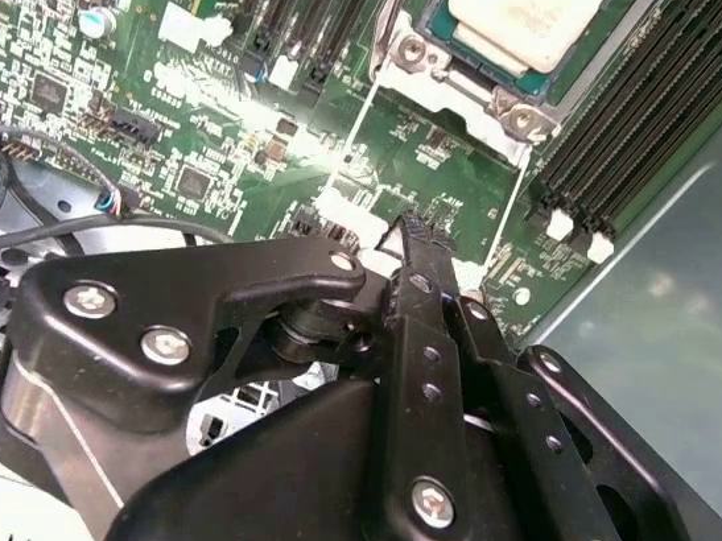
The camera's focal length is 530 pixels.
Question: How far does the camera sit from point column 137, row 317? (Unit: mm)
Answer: 72 mm

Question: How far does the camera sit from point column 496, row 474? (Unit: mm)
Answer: 81 mm

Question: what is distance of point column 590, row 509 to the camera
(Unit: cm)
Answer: 7.3 cm

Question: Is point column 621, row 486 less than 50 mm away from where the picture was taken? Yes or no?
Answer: no

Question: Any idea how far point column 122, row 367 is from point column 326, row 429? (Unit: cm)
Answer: 2.8 cm

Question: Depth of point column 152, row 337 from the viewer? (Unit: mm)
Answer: 70 mm

